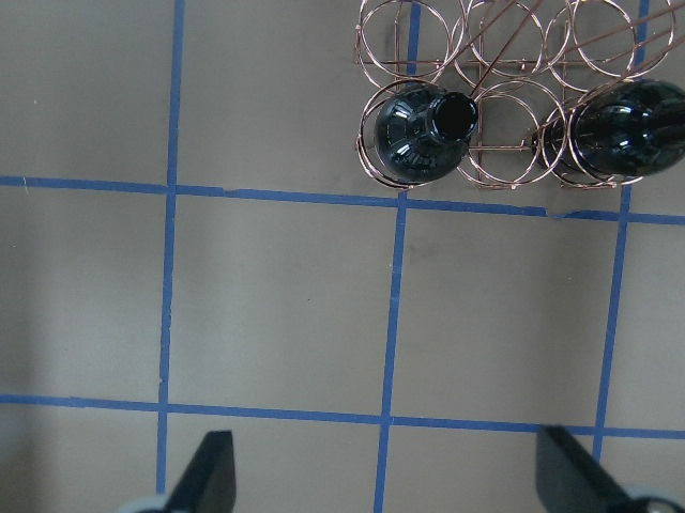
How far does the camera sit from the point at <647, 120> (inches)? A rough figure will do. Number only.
13
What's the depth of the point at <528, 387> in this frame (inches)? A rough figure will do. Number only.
21
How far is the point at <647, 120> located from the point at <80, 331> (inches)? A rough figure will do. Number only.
22
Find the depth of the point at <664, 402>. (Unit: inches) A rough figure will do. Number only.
21
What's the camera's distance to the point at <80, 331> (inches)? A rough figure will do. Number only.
21
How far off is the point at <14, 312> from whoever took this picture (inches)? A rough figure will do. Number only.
21
